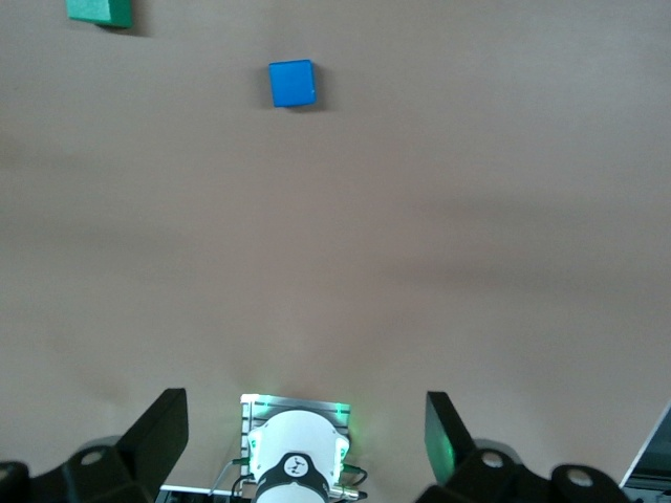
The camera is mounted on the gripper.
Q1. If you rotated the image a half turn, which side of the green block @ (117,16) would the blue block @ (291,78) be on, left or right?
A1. Left

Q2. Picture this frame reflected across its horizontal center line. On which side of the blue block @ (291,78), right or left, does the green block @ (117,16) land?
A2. Left

